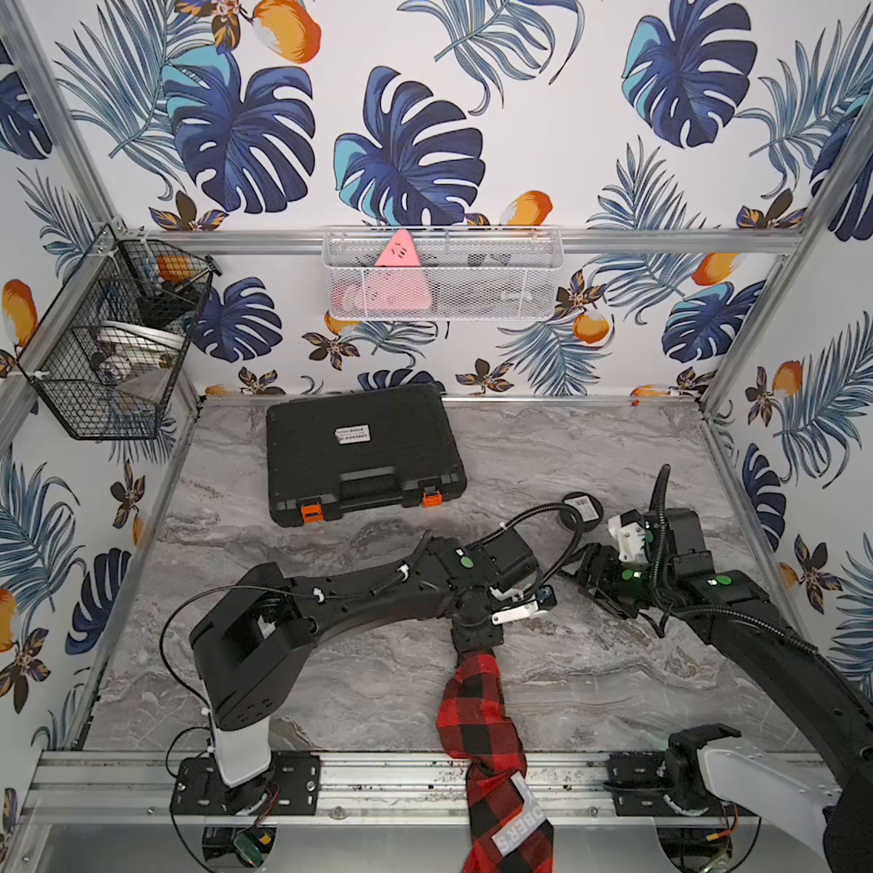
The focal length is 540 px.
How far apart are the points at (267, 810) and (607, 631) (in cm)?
57.9
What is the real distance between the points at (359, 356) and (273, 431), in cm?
25.6
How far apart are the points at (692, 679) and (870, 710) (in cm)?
42.8
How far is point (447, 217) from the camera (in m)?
0.94
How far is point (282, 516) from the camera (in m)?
0.99
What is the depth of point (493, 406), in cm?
126.8
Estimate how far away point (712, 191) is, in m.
0.91
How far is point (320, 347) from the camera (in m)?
1.18
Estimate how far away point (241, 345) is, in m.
1.18
